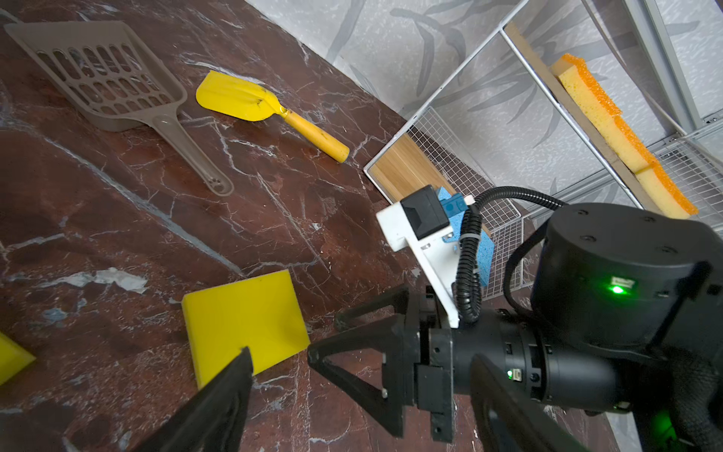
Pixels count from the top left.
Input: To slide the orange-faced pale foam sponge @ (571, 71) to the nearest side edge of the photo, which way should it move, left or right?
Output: right
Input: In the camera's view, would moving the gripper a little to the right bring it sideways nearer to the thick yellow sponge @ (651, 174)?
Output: yes
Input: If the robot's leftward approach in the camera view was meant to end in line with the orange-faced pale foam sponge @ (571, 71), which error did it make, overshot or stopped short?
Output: overshot
